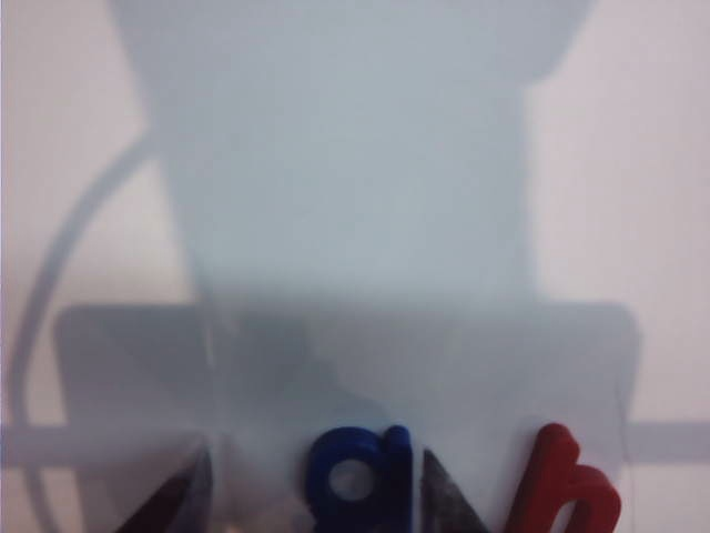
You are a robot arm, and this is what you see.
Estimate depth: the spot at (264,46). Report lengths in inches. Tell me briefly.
The spot at (264,46) is at a depth of 3.5 inches.
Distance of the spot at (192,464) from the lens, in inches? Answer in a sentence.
The camera sees the spot at (192,464) at a depth of 3.5 inches.
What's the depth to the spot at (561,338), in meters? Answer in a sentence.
The spot at (561,338) has a depth from the camera of 0.104 meters.
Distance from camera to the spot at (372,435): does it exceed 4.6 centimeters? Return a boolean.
True
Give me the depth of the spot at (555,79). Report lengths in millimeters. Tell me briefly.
The spot at (555,79) sits 92 millimeters from the camera.
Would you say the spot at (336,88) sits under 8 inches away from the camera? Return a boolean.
True
